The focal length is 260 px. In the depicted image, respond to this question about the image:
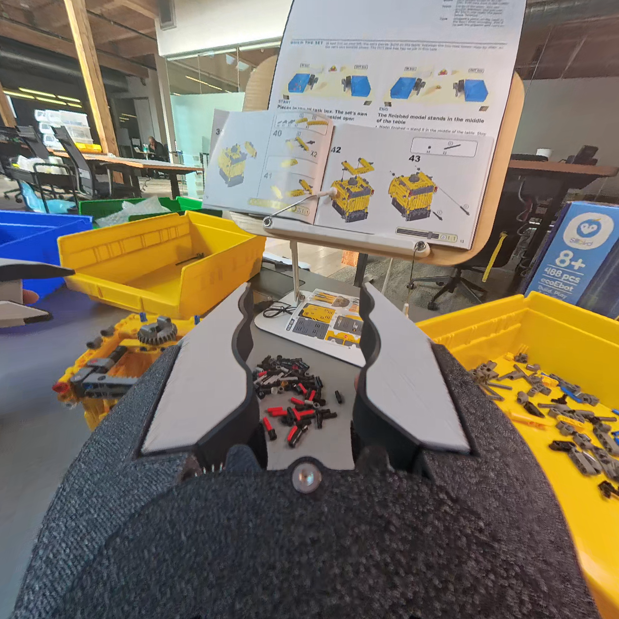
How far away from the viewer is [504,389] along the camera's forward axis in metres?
0.336

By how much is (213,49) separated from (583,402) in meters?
6.211

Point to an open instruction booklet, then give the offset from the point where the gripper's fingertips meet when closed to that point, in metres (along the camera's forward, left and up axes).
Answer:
(335, 174), offset (0.174, -0.032, 0.156)

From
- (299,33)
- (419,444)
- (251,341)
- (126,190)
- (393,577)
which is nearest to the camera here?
(393,577)

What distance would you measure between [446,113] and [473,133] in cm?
3.9

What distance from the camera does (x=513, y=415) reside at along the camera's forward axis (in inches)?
11.41

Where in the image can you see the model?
[110,365]

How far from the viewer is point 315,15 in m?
0.343

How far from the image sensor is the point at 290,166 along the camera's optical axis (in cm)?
32.5

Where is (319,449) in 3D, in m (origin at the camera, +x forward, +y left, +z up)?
(0.249, -0.010, -0.134)

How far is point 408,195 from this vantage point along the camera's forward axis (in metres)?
0.312

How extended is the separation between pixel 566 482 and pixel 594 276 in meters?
0.259

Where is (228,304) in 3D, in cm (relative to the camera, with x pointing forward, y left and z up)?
(11.3, 3.5, 0.2)

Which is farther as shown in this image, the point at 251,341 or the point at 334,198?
the point at 334,198

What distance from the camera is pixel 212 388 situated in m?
0.075

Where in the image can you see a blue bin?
(33, 234)

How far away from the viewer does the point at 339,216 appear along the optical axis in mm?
328

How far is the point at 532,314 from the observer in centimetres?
38.0

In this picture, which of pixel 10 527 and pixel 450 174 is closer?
pixel 10 527

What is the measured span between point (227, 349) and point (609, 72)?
513.8 centimetres
